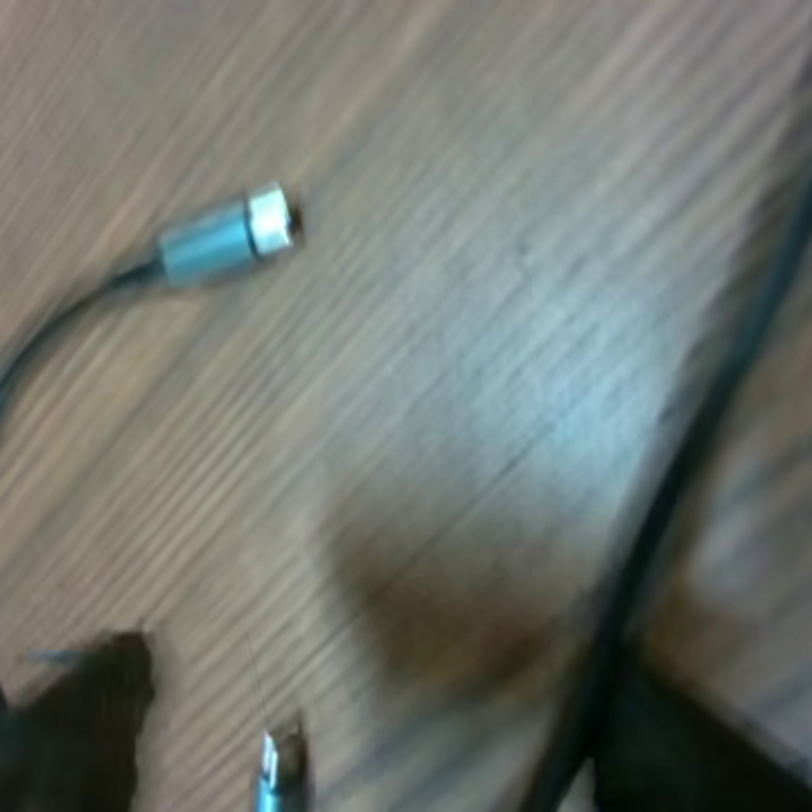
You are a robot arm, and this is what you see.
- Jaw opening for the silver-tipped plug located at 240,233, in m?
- 0.013 m
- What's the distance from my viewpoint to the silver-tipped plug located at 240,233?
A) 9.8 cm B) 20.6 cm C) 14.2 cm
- C)
